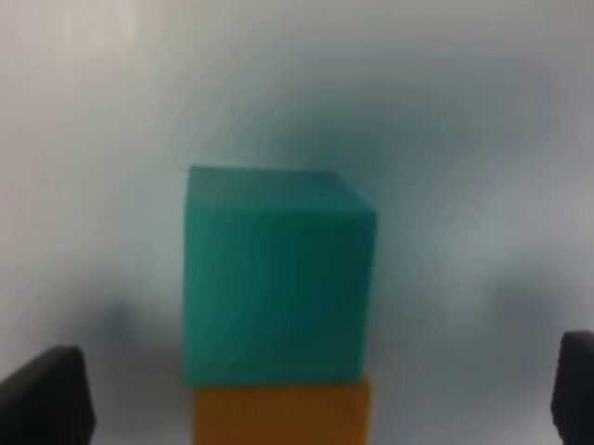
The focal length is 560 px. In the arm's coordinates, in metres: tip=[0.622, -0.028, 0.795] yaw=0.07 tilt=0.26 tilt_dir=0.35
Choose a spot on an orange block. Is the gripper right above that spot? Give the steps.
Orange block: at (325, 414)
Spot straight below the gripper: (316, 368)
Gap right in the image ≈ 0.001 m
Gap up in the image ≈ -0.012 m
Image right, in the arm's axes = (cos(yaw), sin(yaw)) = (cos(0.07), sin(0.07)) = (0.998, 0.070)
Image up, in the arm's axes = (-sin(yaw), cos(yaw)) = (-0.070, 0.998)
Move = gap right × image right + gap up × image up = 0.001 × (0.998, 0.070) + (-0.012) × (-0.070, 0.998) = (0.002, -0.012) m
New position = tip + move = (0.622, -0.028) + (0.002, -0.012) = (0.624, -0.040) m
Length of the move = √(0.002² + (-0.012)²) = 0.012 m
Lined up (within 0.02 m)? 0.012 < 0.02, so yes
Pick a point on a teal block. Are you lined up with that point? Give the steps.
Teal block: at (281, 241)
Spot straight below the gripper: (316, 368)
Gap right in the image ≈ -0.007 m
Gap up in the image ≈ 0.029 m
Image right, in the arm's axes = (cos(yaw), sin(yaw)) = (cos(0.07), sin(0.07)) = (0.998, 0.070)
Image up, in the arm's axes = (-sin(yaw), cos(yaw)) = (-0.070, 0.998)
Move = gap right × image right + gap up × image up = -0.007 × (0.998, 0.070) + 0.029 × (-0.070, 0.998) = (-0.009, 0.028) m
New position = tip + move = (0.622, -0.028) + (-0.009, 0.028) = (0.613, 0.000) m
Length of the move = √((-0.009)² + 0.028²) = 0.029 m
Lined up (within 0.02 m)? 0.029 ≥ 0.02, so no
